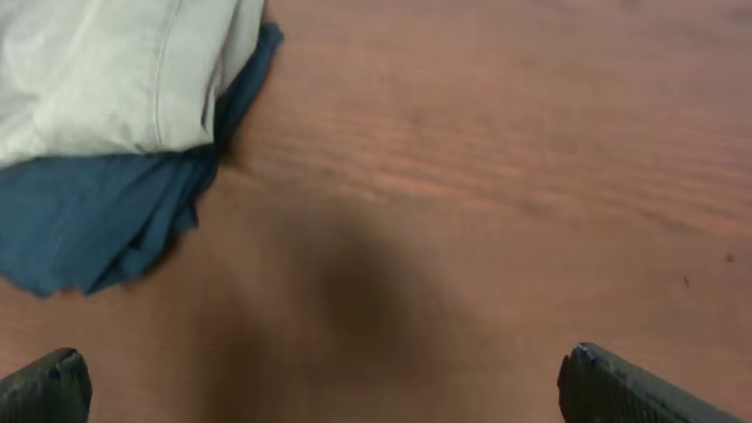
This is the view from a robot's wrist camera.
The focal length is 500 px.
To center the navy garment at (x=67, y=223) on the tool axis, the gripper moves 123 mm to the left and 44 mm down.
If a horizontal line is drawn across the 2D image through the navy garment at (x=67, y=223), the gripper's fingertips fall below it.
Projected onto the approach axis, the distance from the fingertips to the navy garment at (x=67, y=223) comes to 136 mm.
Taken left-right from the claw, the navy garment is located 123 mm to the left.
